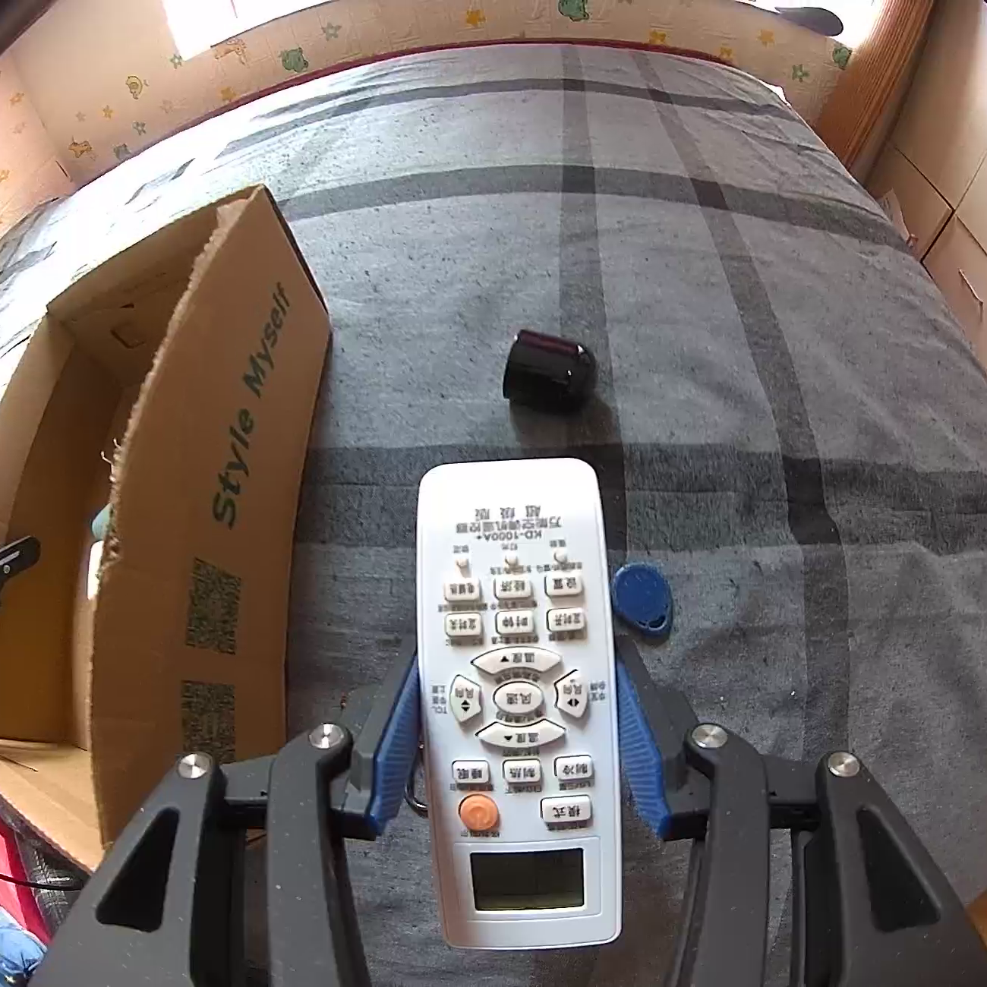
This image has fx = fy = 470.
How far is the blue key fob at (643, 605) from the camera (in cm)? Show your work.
True size ≈ 3.3 cm
Edges: (643, 562), (643, 638)
Apparent size = 638 - 562 = 76 px
Distance = focal length * true size / apparent size = 470 * 3.3 / 76 = 20.4 cm
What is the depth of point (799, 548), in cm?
19.8
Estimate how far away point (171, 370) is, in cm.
12.3
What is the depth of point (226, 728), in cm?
14.1
